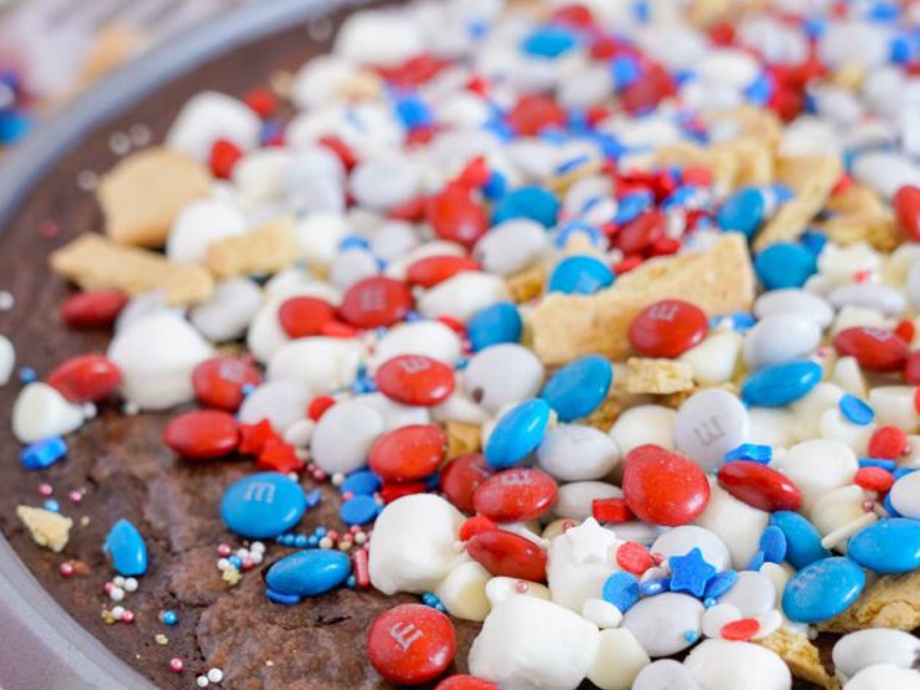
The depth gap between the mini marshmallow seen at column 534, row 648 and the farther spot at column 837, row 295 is 5.8 cm.
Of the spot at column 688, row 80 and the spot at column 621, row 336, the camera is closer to the spot at column 621, row 336.
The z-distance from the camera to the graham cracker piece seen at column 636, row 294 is 42.1 cm.
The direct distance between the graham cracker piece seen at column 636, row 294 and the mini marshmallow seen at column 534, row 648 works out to 8.2 cm.
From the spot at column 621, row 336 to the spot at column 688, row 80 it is 10.2 cm.
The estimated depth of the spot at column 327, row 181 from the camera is 47.2 cm.
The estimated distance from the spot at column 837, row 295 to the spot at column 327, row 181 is 10.0 cm.
